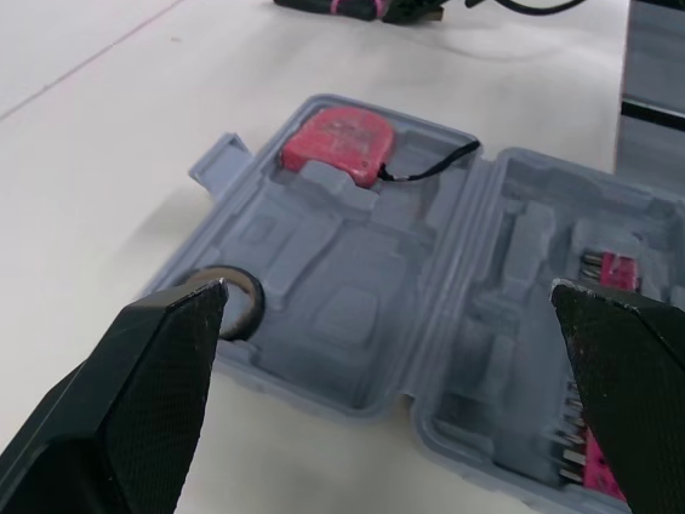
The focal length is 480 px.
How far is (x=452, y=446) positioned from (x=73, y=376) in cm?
15.1

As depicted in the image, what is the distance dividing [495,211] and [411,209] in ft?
0.15

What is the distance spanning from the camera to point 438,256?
24.5 cm

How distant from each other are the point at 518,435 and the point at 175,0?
451 millimetres

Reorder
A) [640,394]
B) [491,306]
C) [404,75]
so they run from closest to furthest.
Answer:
[640,394]
[491,306]
[404,75]

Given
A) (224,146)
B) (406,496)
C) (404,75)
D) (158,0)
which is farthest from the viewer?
(158,0)

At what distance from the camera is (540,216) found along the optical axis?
0.872ft

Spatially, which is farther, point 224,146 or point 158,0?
point 158,0

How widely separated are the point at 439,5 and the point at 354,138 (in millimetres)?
210

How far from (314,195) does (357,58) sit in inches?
6.83

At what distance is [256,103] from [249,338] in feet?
0.64

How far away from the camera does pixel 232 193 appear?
25.9cm

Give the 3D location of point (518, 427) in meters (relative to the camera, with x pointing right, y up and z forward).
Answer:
(0.074, -0.072, 0.200)

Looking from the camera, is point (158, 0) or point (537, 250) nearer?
point (537, 250)

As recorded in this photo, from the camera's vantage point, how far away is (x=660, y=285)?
24.4 cm

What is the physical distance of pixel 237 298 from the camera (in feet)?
0.73

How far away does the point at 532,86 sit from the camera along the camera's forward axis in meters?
0.38

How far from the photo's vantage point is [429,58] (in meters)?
0.39

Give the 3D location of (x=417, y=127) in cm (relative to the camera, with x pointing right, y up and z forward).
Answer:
(4.9, 8.3, 30.6)

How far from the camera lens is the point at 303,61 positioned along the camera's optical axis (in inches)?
14.93

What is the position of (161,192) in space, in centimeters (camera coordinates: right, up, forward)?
(-10.6, 3.8, 28.0)

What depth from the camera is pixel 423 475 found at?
188 mm

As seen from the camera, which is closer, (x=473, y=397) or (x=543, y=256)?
(x=473, y=397)
